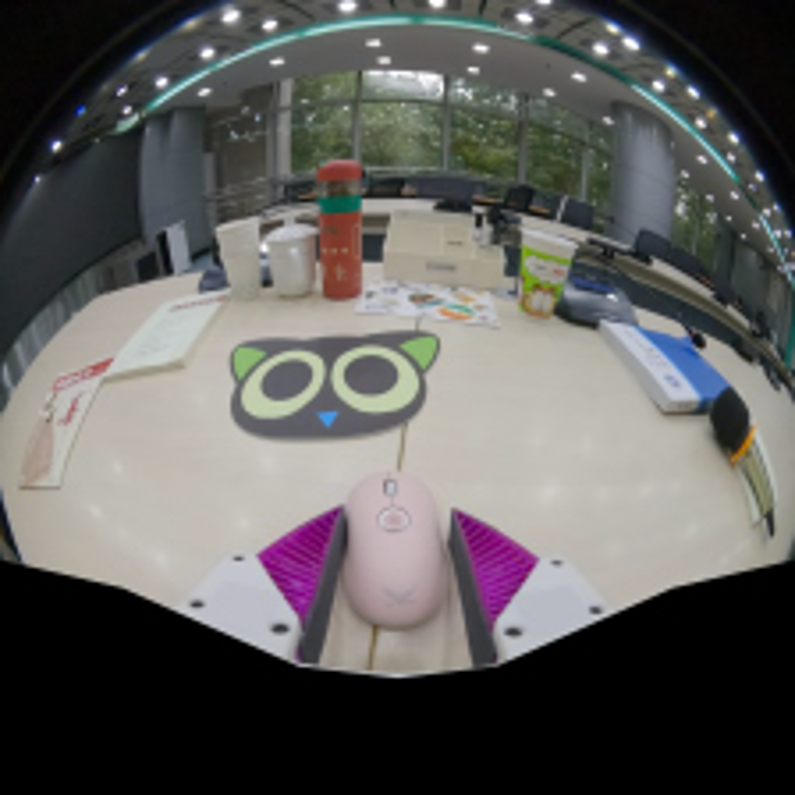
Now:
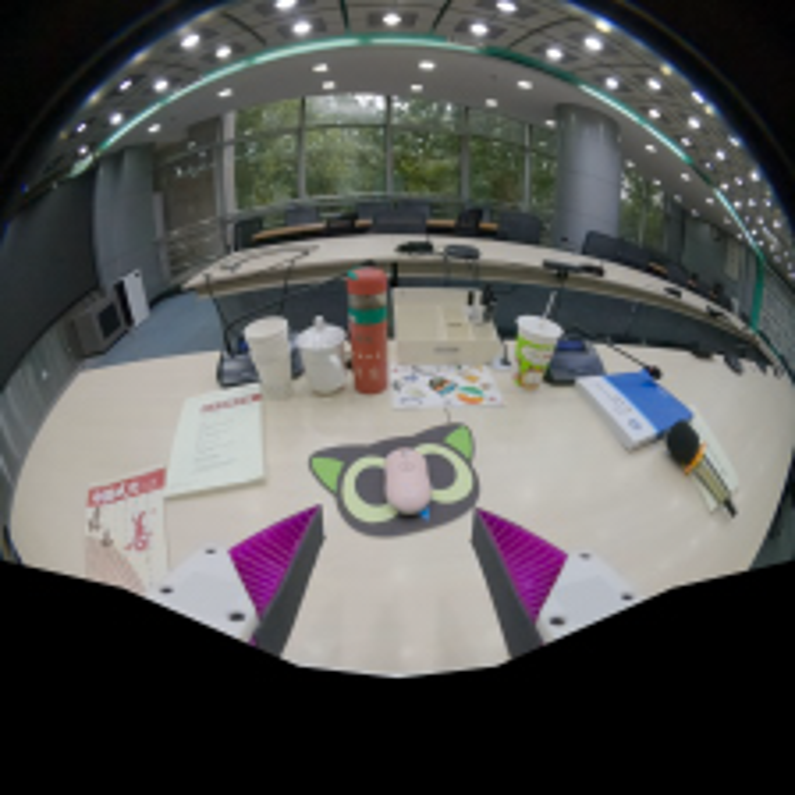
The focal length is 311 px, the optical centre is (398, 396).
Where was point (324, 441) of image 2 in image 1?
[260, 334]
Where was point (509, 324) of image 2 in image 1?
hidden
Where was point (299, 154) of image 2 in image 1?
[354, 124]
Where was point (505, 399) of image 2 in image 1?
[501, 321]
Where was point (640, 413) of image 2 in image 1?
[680, 373]
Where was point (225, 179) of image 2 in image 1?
[278, 143]
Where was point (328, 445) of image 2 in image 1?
[260, 337]
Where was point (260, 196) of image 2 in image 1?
[313, 162]
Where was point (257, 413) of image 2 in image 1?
[213, 310]
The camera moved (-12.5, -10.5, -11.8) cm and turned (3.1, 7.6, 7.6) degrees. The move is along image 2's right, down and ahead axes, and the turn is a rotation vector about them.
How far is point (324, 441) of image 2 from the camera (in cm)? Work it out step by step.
In image 1: (260, 334)
Lens distortion: too large to triangulate
Estimated depth ≈ 47.5 cm
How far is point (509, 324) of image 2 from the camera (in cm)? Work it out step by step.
In image 1: hidden, so can't triangulate
Estimated depth ≈ 229.2 cm
